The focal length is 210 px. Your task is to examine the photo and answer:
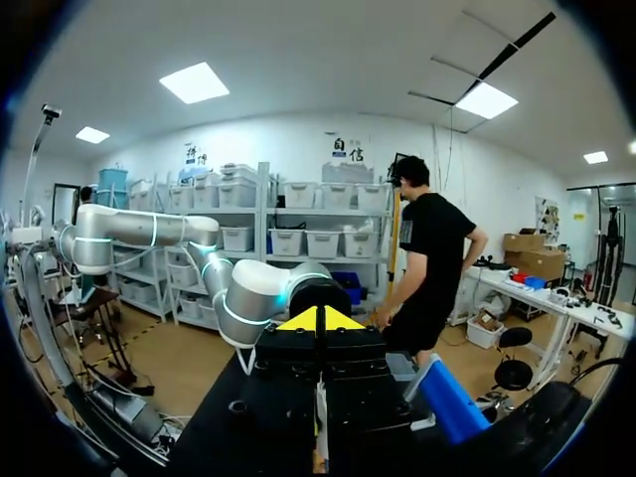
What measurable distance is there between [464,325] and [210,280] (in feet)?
9.43

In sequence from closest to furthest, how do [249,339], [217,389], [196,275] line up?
[249,339] < [217,389] < [196,275]

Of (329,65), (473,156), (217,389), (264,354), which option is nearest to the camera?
(264,354)

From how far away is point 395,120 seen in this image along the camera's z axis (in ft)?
7.51

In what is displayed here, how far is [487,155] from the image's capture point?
229.0 centimetres

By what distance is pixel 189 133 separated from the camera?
2.33 m

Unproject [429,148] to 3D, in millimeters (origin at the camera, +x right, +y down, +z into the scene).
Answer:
(1384, -1082, 2299)

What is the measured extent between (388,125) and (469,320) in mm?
2531

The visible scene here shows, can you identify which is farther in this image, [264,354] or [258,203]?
[258,203]

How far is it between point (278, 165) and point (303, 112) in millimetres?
758

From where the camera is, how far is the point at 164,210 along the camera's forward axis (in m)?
1.94

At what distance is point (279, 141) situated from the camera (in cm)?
232.5

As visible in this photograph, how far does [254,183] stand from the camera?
2.08 m

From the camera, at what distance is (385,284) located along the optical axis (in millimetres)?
2173

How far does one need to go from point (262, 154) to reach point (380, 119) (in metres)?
1.52

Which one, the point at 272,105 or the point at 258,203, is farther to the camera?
the point at 272,105

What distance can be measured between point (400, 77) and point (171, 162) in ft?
10.15

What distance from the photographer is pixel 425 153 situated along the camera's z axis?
2302 mm

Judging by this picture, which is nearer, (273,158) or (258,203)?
(258,203)

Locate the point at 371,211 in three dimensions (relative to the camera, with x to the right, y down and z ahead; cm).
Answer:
(42.8, -18.7, 180.5)

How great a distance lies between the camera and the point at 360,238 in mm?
1749

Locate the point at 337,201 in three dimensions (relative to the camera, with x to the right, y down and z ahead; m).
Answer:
(0.131, -0.275, 1.831)

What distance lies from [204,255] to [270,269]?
291 mm
